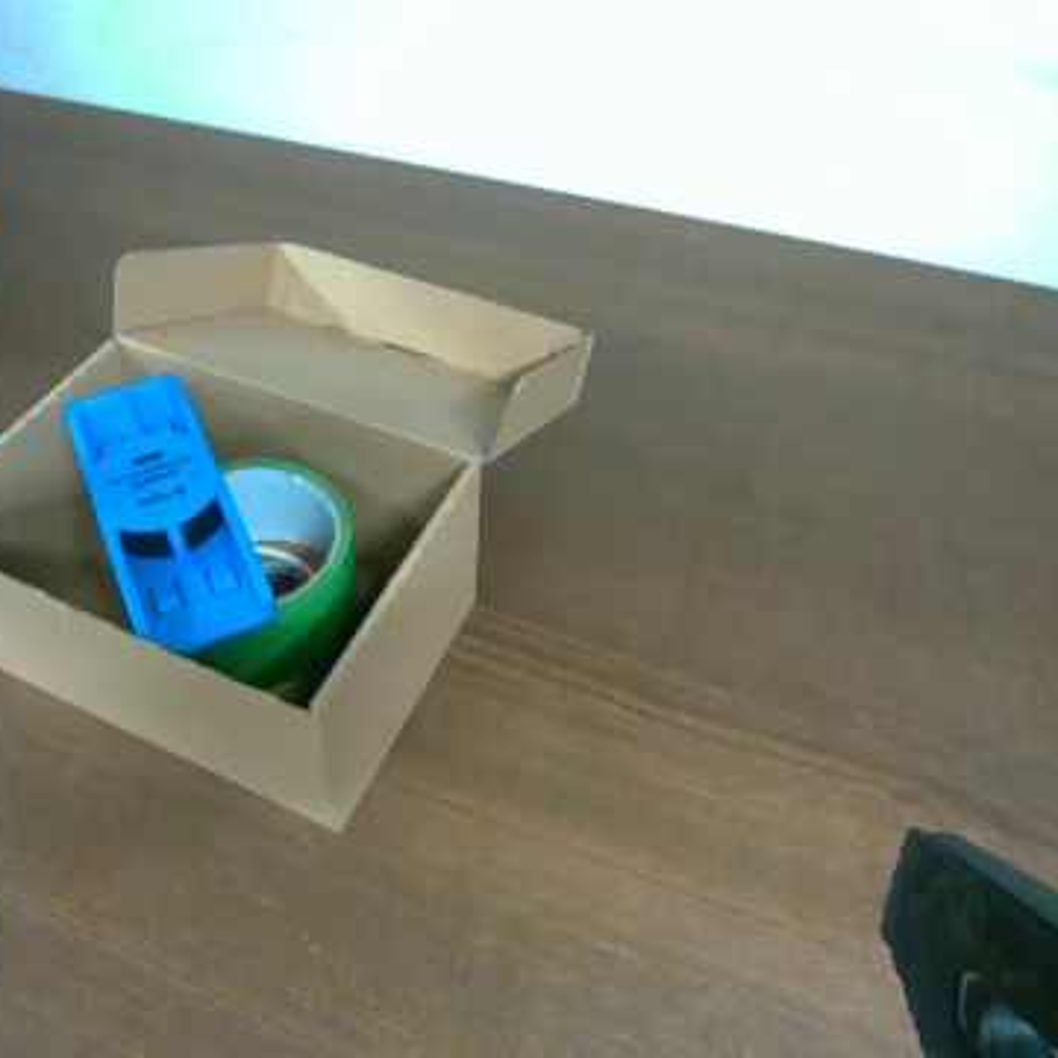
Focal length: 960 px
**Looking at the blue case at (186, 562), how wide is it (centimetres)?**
It measures about 5.0 centimetres.

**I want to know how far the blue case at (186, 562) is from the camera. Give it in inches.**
Estimated at 14.8 inches.

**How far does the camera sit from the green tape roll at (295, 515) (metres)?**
Its depth is about 0.431 metres.

